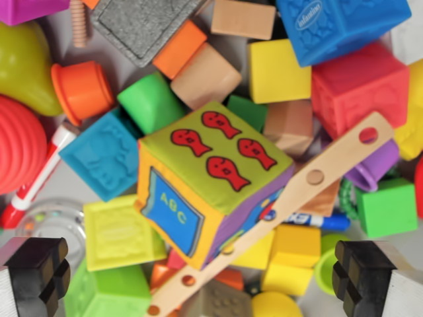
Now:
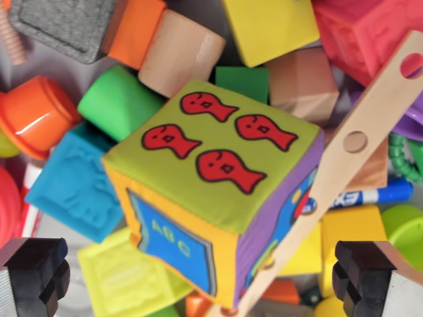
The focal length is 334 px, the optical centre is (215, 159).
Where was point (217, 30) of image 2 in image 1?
[237, 68]
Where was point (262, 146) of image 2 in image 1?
[252, 163]
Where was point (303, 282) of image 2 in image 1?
[249, 274]
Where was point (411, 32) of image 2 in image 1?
[373, 112]
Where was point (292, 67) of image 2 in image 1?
[285, 109]
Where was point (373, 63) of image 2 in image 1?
[341, 126]
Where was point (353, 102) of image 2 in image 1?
[322, 147]
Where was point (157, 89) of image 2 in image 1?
[183, 99]
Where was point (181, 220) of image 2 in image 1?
[187, 197]
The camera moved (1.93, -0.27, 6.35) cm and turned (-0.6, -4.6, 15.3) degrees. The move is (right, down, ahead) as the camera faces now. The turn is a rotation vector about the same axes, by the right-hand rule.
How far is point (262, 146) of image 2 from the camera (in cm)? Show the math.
In image 1: (252, 163)
Lens distortion: small
With the camera's turn undone = (252, 163) rotated by (0.6, 4.6, -15.3) degrees = (278, 146)
Parallax in x = 278 - 262 = 16 px
Pixels from centre = 278 - 215 = 63 px
Depth = (focal length * move right - pixels from centre * move ahead) / parallax = (334 * 1.93 - 63 * 6.35) / 16 = (644.62 - 400.05) / 16 = 244.57 / 16 = 15.3 cm
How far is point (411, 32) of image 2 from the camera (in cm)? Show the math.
In image 1: (373, 112)
Lens distortion: small
With the camera's turn undone = (373, 112) rotated by (0.6, 4.6, -15.3) degrees = (388, 61)
Parallax in y = 61 - 32 = 29 px
Pixels from centre = 61 - 159 = -98 px
Depth = (focal length * move down - pixels from centre * move ahead) / parallax = (334 * (-0.27) - (-98) * 6.35) / 29 = (-90.18 - (-622.3)) / 29 = 532.12 / 29 = 18.3 cm
